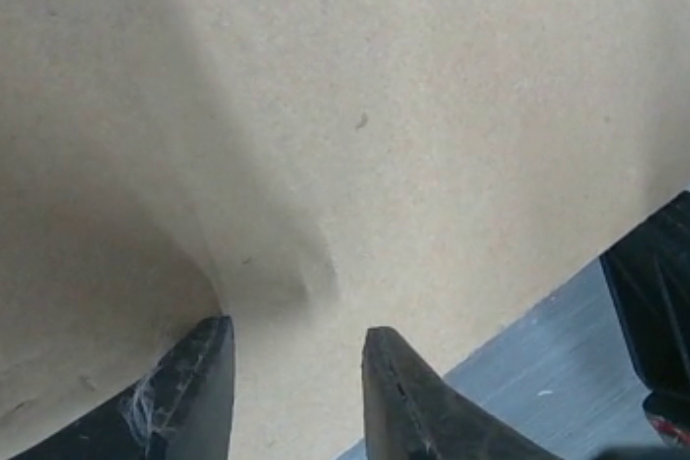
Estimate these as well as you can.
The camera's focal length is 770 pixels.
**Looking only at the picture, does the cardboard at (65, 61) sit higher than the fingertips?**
yes

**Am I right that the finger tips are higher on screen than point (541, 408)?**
yes

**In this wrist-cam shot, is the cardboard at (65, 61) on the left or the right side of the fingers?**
left

